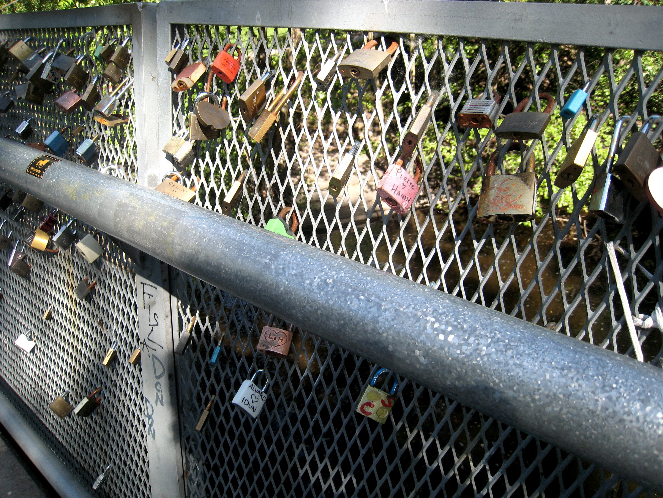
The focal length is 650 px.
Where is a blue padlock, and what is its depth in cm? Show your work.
Position in the image: (575, 102)
Opposite edges: (563, 118), (591, 80)
Span in the image = √((591 − 563)² + (118 − 80)²) = 47 px
Actual span ≈ 4.1 cm
Depth = focal length × actual span / span in the image = 650 × 4.1 / 47 = 56.7 cm
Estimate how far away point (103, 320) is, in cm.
107.3
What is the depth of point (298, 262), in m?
0.453
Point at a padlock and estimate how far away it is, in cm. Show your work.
Position in the image: (610, 184)
Opposite edges: (607, 219), (619, 118)
Span in the image = √((619 − 607)² + (219 − 118)²) = 102 px
Actual span ≈ 8.5 cm
Depth = focal length × actual span / span in the image = 650 × 8.5 / 102 = 54.2 cm
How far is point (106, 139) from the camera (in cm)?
98.5
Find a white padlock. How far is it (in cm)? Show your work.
Position in the image: (251, 396)
Opposite edges: (247, 412), (258, 370)
Span in the image = √((258 − 247)² + (412 − 370)²) = 43 px
Actual span ≈ 5.6 cm
Depth = focal length × actual span / span in the image = 650 × 5.6 / 43 = 84.7 cm
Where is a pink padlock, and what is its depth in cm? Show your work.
Position in the image: (400, 186)
Opposite edges: (392, 208), (417, 156)
Span in the image = √((417 − 392)² + (208 − 156)²) = 58 px
Actual span ≈ 5.9 cm
Depth = focal length × actual span / span in the image = 650 × 5.9 / 58 = 66.1 cm
